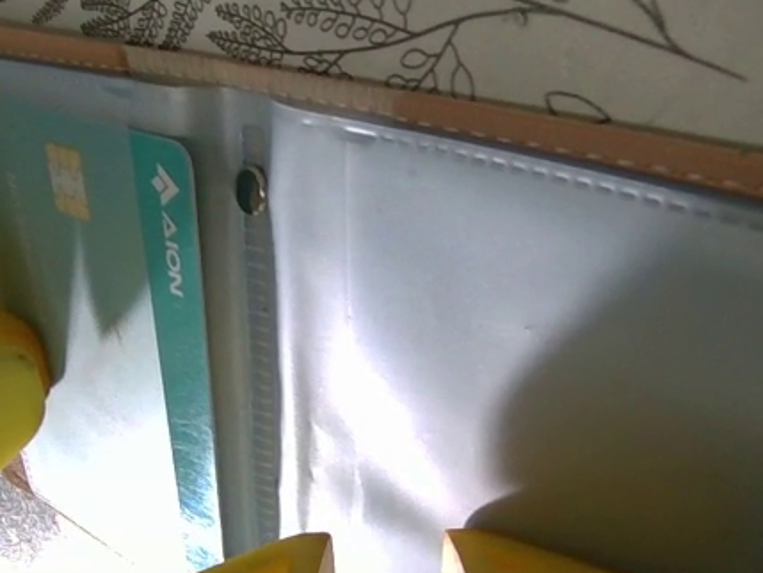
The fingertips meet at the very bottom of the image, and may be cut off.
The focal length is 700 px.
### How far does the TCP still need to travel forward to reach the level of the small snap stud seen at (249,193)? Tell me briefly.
2 cm ahead.

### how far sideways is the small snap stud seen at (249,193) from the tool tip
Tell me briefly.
Just about 2 cm left.

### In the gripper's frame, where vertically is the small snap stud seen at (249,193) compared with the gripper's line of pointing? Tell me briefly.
I'd say 5 cm up.

